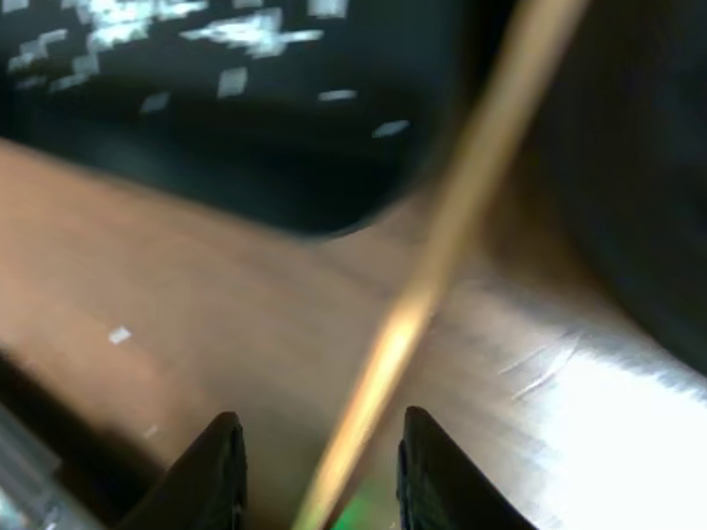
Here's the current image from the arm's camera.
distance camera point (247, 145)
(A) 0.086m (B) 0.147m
(B) 0.147m
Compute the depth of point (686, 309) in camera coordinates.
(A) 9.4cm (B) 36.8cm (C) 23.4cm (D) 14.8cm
(A) 9.4cm
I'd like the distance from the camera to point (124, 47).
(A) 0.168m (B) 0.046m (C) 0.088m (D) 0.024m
(A) 0.168m
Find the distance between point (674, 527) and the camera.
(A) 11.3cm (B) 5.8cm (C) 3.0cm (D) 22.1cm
(A) 11.3cm
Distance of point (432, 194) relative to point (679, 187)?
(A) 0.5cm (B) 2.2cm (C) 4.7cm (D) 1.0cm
(C) 4.7cm
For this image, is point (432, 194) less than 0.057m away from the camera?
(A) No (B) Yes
(A) No
